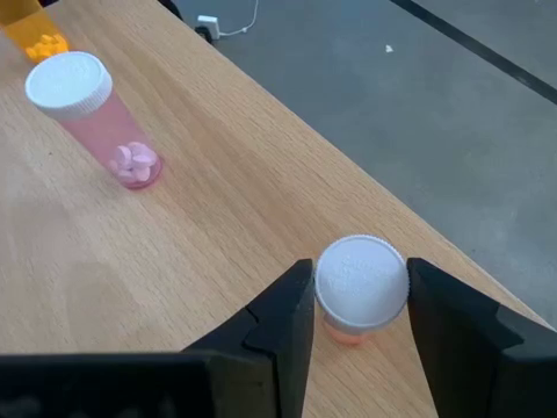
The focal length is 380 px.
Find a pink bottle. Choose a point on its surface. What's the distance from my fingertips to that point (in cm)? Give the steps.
Where the fingertips would meet: pixel (366, 272), depth ≈ 10.9 cm
Pink bottle: pixel (71, 92), depth ≈ 12.7 cm
Forward = object depth - fingertip depth = 12.7 - 10.9 = 1.8 cm
Right of the fingertips ≈ -9.9 cm
Down from the fingertips ≈ -5.8 cm
Total distance = √(forward² + right² + down²) = √(1.8² + (-9.9)² + (-5.8)²) = 11.6 cm
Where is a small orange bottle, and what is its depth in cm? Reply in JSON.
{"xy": [19, 16], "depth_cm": 18.5}
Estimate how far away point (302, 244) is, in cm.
17.0
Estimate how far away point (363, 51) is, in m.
1.578
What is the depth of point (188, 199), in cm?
17.9
